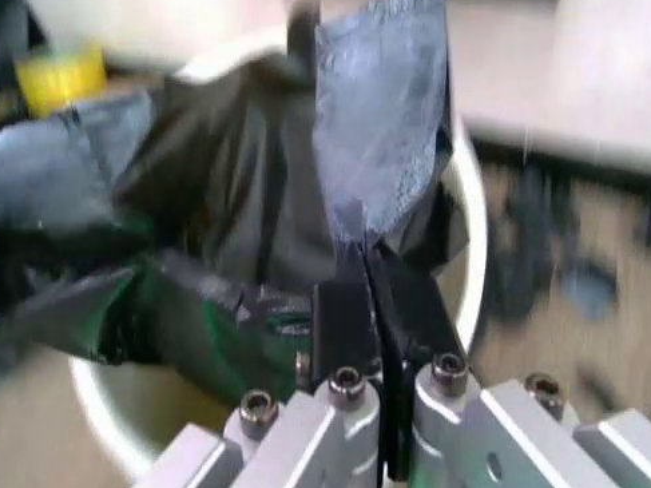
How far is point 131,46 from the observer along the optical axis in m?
0.676

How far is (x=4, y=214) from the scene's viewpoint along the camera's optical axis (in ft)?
0.644

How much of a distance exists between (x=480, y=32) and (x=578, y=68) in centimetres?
10.5

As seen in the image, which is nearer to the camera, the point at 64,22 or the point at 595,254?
the point at 595,254

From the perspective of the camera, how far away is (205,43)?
2.040 feet

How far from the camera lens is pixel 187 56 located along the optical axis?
2.132ft

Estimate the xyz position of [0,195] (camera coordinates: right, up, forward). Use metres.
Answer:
(-0.148, 0.016, 0.195)

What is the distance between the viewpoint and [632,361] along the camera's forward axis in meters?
0.471

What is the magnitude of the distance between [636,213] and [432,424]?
0.583m

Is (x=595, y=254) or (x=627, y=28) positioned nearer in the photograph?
(x=627, y=28)

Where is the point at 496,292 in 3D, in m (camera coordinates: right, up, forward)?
(0.205, -0.044, 0.527)

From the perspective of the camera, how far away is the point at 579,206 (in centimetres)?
55.6

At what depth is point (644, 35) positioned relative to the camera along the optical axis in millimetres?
420

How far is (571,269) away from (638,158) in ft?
0.387

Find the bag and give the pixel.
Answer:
[231,191]

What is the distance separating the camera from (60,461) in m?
0.493

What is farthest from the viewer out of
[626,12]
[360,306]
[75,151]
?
[626,12]

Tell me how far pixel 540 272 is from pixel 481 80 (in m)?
0.186
